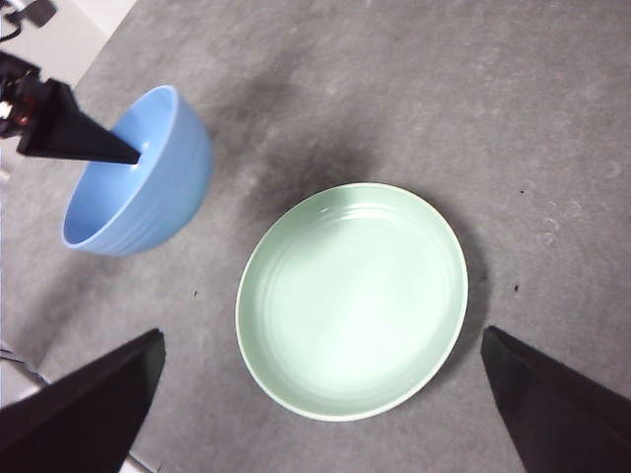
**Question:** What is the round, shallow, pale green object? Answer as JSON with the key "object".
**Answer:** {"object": "plate"}

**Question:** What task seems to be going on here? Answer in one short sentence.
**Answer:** A robot arm seems to be gripping a blue bowl to move it, perhaps onto the pale green dish.

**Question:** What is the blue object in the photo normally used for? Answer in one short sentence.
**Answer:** It is normally used for holding food.

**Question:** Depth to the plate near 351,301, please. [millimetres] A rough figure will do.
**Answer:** about 373 mm

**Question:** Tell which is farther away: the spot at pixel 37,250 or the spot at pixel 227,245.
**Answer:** the spot at pixel 37,250

